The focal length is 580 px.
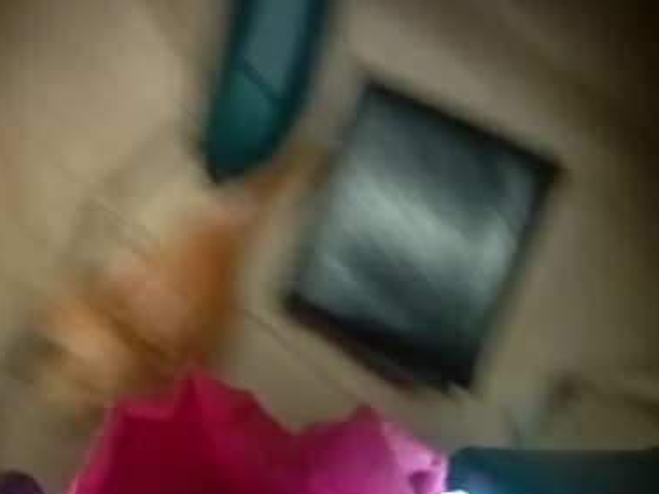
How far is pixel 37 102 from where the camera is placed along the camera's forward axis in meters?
0.127

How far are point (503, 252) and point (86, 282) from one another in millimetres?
88

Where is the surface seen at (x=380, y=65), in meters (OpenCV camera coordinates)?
(0.011, -0.038, 0.130)

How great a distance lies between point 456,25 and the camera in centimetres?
13.1

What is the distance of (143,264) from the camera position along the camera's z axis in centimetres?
12.8

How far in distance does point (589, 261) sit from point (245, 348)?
0.252 ft

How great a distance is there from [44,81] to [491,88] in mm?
99

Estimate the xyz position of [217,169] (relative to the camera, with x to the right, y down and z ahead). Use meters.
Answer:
(-0.023, -0.016, 0.120)

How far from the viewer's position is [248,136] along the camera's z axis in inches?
4.52

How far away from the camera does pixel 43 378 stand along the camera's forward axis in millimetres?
125

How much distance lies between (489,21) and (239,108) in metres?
0.057

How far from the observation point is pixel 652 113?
13.2cm

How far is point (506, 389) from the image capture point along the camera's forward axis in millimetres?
135

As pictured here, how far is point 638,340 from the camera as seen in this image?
0.135 meters

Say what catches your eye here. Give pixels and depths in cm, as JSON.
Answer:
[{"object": "teal handle", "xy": [267, 23], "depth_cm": 11.5}]
